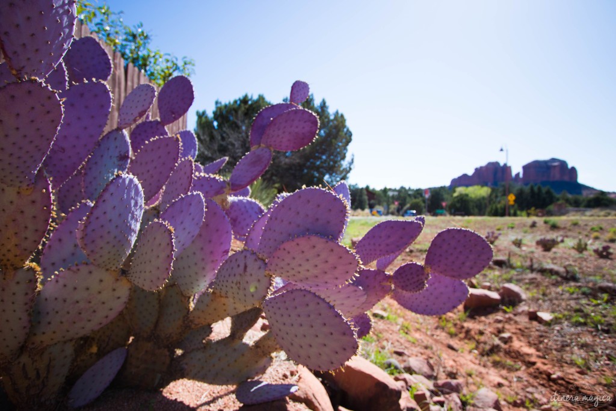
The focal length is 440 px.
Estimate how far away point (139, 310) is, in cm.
74.6
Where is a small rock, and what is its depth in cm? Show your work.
Location: (482, 299)
Edge pixels: (464, 301), (500, 298)
Size in pixels = sqrt((500 - 464)^2 + (301 - 298)^2) = 36 px
Actual size ≈ 16.7 cm
Distance from the camera = focal length * actual size / size in pixels = 440 * 16.7 / 36 = 204.1 cm
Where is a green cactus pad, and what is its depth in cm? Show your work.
Location: (77, 128)
Edge pixels: (53, 186), (98, 81)
Size in pixels = sqrt((98 - 53)^2 + (186 - 81)^2) = 114 px
Actual size ≈ 19.4 cm
Distance from the camera = focal length * actual size / size in pixels = 440 * 19.4 / 114 = 74.9 cm
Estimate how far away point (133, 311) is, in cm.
74.8
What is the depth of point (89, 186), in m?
0.748
